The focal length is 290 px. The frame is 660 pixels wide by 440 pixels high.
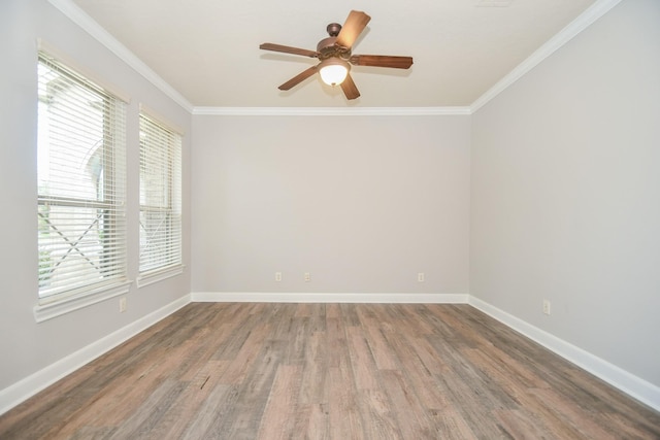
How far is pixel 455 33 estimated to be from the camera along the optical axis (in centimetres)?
246

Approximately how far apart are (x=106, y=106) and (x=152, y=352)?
2.21 m

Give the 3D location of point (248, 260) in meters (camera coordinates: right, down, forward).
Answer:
(-1.16, 0.57, 4.16)

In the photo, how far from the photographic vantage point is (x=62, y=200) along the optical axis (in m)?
2.13

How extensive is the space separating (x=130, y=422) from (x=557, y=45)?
13.7 feet

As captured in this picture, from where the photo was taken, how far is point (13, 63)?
1778mm

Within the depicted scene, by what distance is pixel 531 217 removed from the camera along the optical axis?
2881 mm

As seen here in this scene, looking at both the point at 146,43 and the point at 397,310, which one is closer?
the point at 146,43

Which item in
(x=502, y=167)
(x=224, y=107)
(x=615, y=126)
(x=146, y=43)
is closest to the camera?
(x=615, y=126)

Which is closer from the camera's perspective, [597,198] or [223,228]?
[597,198]

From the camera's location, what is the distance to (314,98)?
3.74 metres

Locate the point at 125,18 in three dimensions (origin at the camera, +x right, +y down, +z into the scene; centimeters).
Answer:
(-161, -159, 230)

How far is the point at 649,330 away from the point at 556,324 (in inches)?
29.9

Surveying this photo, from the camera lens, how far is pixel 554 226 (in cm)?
260

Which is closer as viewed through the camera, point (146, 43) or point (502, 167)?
point (146, 43)

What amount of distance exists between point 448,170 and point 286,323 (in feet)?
9.78

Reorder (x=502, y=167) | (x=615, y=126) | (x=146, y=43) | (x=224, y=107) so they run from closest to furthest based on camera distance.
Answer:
1. (x=615, y=126)
2. (x=146, y=43)
3. (x=502, y=167)
4. (x=224, y=107)

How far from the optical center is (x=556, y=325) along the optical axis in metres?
2.56

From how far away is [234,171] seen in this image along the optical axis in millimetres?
4168

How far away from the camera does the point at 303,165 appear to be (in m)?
4.17

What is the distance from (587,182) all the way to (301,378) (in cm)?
263

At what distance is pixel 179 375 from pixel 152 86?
9.69 ft

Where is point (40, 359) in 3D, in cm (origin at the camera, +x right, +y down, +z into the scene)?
(-192, 93, 195)
